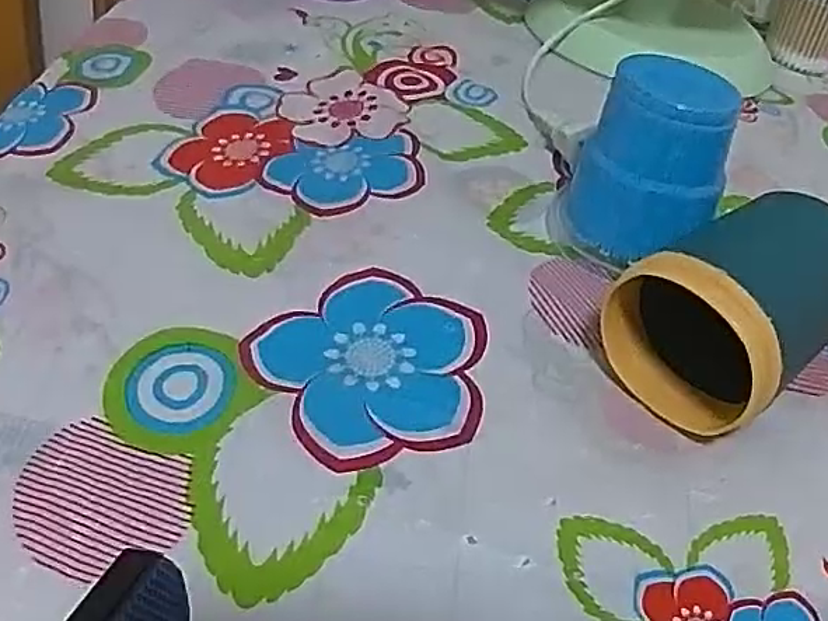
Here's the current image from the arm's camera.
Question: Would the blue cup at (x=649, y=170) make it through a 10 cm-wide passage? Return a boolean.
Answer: true

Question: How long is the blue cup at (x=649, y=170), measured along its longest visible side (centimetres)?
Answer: about 8.9 cm

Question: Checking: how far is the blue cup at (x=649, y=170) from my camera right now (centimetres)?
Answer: about 33.4 cm

